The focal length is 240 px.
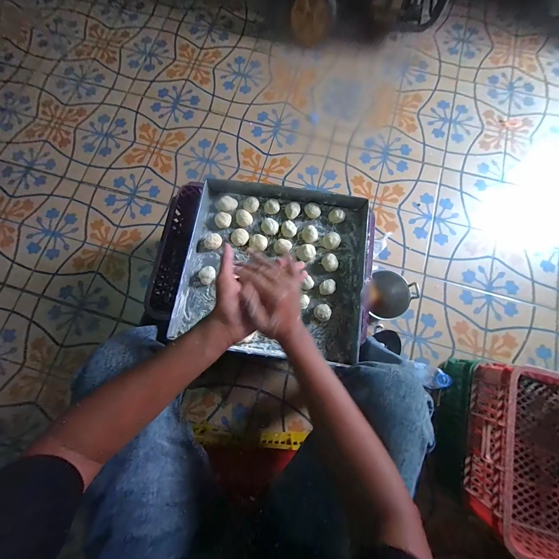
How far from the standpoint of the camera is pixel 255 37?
3.985ft

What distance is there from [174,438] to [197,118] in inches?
48.42

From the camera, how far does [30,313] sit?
95.9 cm

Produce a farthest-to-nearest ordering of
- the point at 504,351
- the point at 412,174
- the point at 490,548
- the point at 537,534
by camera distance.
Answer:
the point at 412,174 > the point at 504,351 > the point at 490,548 > the point at 537,534

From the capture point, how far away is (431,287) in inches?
36.75

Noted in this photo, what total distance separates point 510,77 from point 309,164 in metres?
1.096

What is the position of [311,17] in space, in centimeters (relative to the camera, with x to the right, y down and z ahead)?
(15.1, -122.8, 114.2)

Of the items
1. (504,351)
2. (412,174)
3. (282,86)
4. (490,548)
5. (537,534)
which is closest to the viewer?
(537,534)

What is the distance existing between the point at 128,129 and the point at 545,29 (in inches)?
87.04

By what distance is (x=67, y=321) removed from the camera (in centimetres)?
92.1

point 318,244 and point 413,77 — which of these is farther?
point 413,77

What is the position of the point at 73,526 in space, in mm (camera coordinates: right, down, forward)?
(-264, 317, 312)

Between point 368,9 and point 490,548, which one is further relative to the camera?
point 368,9

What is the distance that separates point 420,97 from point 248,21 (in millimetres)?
938

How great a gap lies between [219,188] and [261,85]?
31.60 inches

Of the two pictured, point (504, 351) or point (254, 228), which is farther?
point (504, 351)

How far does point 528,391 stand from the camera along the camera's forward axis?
72.9 centimetres

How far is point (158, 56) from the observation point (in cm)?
116.4

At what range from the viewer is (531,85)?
116.3 centimetres

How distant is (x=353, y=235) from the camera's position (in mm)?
687

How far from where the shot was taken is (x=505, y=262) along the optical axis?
96.3 centimetres

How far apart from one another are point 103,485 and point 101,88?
60.14 inches

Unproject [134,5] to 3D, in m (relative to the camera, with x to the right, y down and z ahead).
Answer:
(-0.785, -1.484, 1.317)
